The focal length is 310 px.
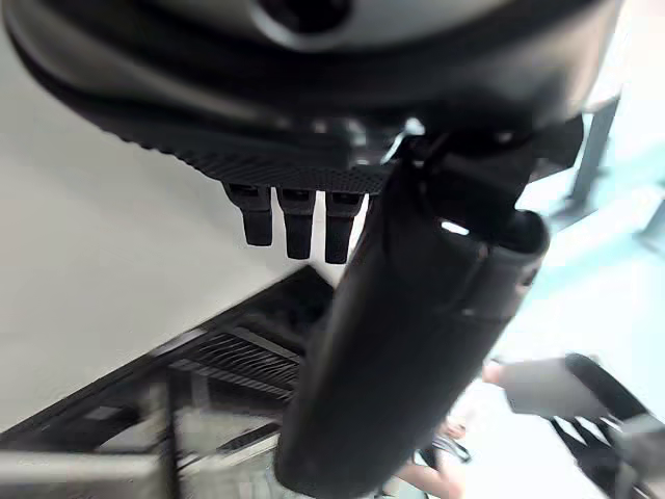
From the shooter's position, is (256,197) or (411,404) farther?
(256,197)

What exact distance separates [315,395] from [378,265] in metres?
0.040

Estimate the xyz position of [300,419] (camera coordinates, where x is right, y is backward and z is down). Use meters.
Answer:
(-0.013, -0.089, 0.045)

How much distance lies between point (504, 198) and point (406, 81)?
2.6cm

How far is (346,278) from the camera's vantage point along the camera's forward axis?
0.071 metres

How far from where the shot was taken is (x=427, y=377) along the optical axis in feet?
0.220

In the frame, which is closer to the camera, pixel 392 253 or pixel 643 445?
pixel 392 253

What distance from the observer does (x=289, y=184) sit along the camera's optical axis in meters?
0.085

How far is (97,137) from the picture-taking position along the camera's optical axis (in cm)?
16.9

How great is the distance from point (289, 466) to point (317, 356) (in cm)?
4.5

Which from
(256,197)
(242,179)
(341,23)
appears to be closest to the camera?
(341,23)

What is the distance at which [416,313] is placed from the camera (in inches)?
2.39

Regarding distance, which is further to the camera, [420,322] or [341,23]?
[420,322]

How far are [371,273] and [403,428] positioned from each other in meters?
0.042

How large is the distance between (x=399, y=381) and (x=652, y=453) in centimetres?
27.3

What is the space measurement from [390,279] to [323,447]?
0.055m

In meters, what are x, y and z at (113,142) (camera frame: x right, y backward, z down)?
(-0.127, -0.174, -0.065)

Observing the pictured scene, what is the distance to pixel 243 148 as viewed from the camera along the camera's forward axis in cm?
5.8

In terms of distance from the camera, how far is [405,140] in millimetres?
55

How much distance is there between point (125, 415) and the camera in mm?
449

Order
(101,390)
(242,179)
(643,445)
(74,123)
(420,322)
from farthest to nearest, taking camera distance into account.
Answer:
(101,390)
(643,445)
(74,123)
(242,179)
(420,322)

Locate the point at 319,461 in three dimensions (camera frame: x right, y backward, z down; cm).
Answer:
(-0.7, -8.9, 5.7)

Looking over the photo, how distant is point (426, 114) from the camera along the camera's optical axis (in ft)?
0.162
